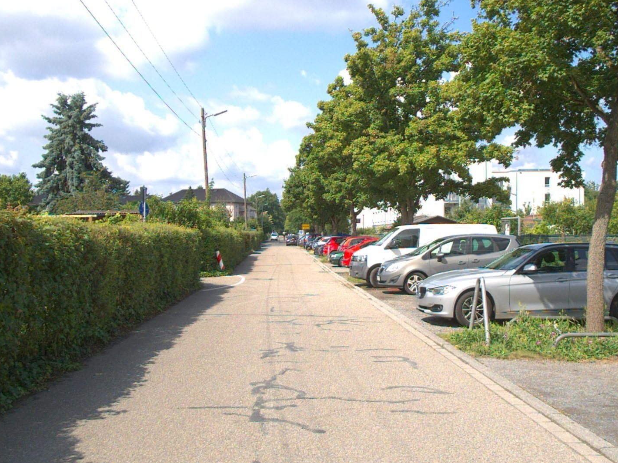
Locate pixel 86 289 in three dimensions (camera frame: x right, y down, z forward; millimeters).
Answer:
(-2786, 688, 8773)

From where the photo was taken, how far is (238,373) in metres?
7.88

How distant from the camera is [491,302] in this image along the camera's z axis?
12241mm

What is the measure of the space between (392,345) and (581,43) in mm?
4569

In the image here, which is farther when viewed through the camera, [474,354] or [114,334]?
[114,334]

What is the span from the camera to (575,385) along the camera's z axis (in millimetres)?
7363

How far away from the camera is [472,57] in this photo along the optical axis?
1026 centimetres

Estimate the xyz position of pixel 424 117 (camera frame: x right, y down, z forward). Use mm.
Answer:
(3946, -3727, 24115)

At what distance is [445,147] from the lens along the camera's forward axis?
22042mm

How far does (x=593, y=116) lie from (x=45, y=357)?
9.68m

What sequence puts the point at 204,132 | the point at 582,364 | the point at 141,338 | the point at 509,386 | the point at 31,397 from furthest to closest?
the point at 204,132
the point at 141,338
the point at 582,364
the point at 509,386
the point at 31,397

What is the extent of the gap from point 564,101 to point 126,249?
765cm

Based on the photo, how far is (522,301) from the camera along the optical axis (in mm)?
12270

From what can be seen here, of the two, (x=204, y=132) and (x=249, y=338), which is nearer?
(x=249, y=338)

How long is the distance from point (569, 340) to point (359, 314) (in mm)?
4931

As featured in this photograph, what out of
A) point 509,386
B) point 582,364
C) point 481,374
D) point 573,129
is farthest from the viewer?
point 573,129

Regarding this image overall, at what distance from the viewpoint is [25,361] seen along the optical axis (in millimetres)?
7162

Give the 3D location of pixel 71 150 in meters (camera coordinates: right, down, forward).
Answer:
(-19.42, -6.35, 57.17)

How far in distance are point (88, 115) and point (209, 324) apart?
162ft

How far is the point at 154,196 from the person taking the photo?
87.8 ft

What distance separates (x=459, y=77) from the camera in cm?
1154

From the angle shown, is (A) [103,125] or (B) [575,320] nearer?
(B) [575,320]

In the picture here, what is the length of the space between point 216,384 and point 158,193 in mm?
20297
